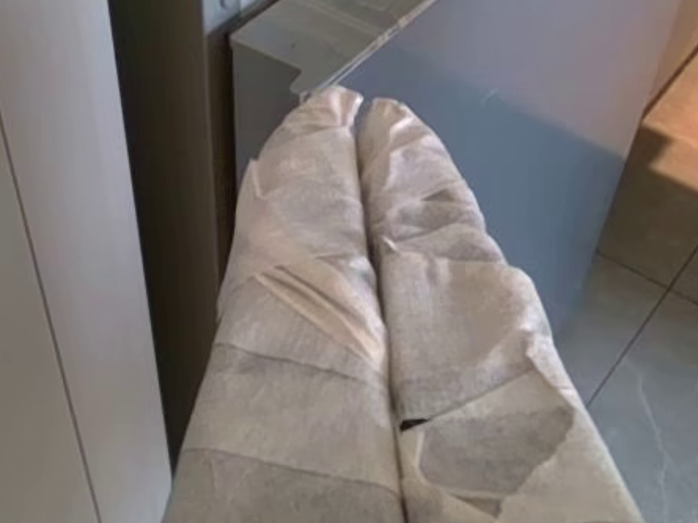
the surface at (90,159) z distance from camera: 0.470 m
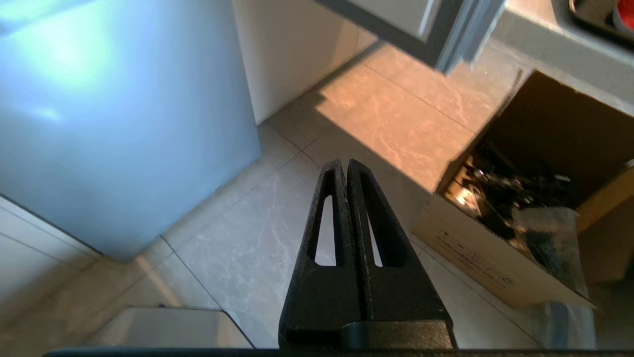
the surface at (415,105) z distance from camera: 1.433 m
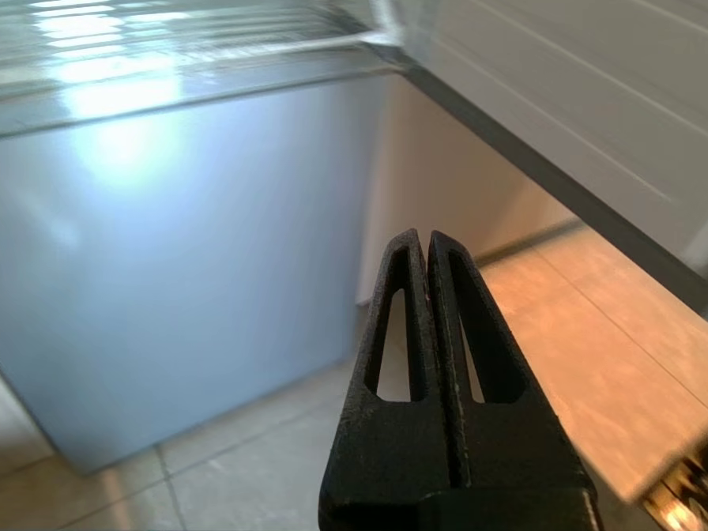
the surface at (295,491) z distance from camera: 1.038 m
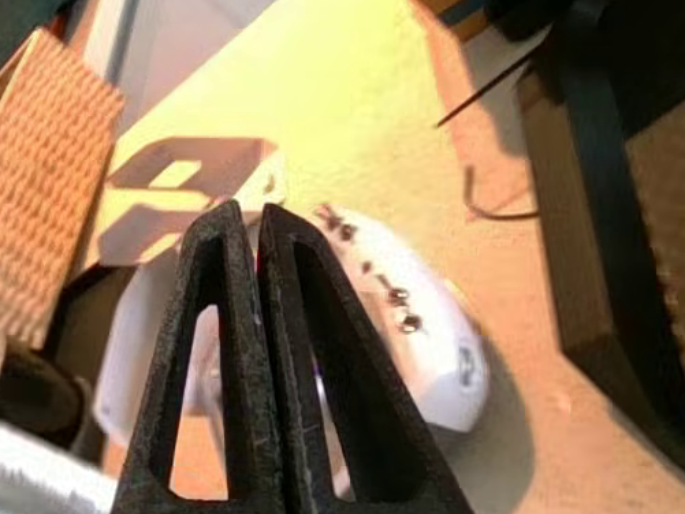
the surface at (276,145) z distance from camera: 0.743 m
